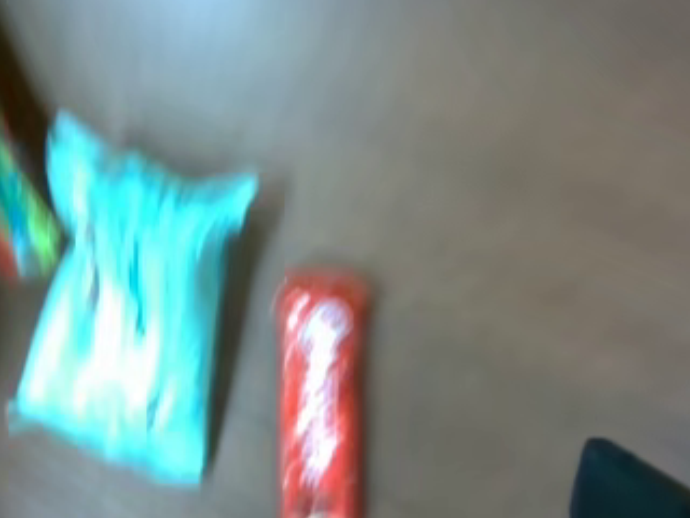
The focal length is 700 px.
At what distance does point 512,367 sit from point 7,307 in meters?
0.221

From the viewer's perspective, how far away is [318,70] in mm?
246

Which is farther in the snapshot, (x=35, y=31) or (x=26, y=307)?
(x=26, y=307)

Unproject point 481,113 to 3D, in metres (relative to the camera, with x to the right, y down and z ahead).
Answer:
(0.045, -0.048, 0.233)

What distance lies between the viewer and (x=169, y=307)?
10.03 inches

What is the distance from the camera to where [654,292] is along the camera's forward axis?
229mm

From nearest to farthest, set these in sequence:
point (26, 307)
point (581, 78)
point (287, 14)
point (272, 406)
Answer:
point (581, 78)
point (287, 14)
point (272, 406)
point (26, 307)

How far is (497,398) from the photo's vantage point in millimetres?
250

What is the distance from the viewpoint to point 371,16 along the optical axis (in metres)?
0.236

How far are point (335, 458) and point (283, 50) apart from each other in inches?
5.90

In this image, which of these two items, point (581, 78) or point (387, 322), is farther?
point (387, 322)

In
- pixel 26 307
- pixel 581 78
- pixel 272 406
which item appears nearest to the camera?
pixel 581 78

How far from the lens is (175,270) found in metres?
0.247

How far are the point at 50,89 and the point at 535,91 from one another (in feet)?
0.635

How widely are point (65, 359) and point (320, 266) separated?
10.9cm

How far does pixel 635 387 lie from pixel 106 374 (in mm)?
190

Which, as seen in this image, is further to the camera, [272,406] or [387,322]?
[272,406]

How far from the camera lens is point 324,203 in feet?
0.835

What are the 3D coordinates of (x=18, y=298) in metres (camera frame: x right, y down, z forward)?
(-0.149, 0.018, 0.308)

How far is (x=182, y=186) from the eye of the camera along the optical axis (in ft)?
0.815

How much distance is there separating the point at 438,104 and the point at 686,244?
87mm

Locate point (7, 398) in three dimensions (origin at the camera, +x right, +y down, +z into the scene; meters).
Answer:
(-0.160, 0.066, 0.321)

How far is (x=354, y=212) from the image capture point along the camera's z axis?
252mm
